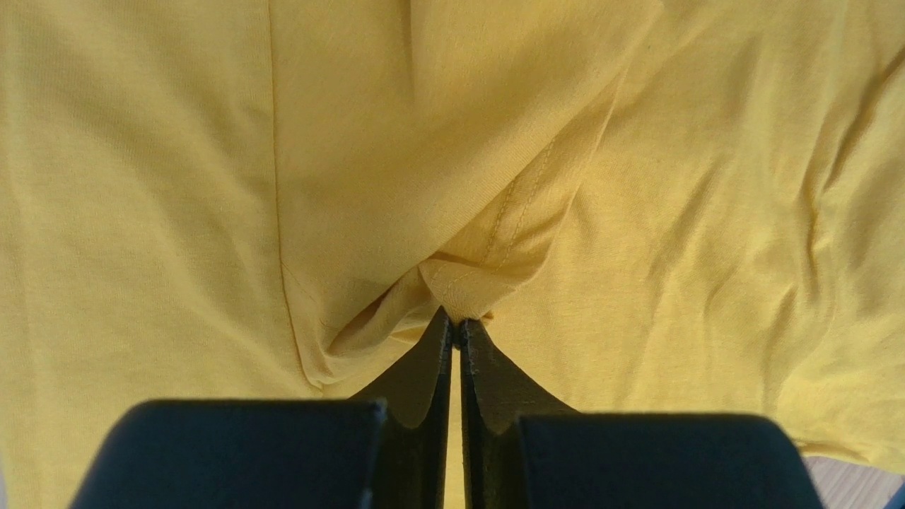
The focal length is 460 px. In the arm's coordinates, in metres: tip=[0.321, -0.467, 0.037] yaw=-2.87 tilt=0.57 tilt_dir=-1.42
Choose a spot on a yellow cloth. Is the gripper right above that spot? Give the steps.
Yellow cloth: pixel (595, 170)
Where the gripper would land: (452, 294)
Error right in the picture: about 0.048 m
Error up in the picture: about 0.046 m
Picture right, in the arm's axes = (cos(yaw), sin(yaw)) = (cos(-2.87), sin(-2.87)) = (-0.963, -0.268)
Picture up, in the arm's axes = (-sin(yaw), cos(yaw)) = (0.268, -0.963)
Move = error right * picture right + error up * picture up = 0.048 * (-0.963, -0.268) + 0.046 * (0.268, -0.963) = (-0.034, -0.057) m
Target = tip + move = (0.321, -0.467) + (-0.034, -0.057) = (0.287, -0.524) m
Distance to move = sqrt((-0.034)^2 + (-0.057)^2) = 0.066 m
Lined up (within 0.02 m)? 0.066 >= 0.02, so no
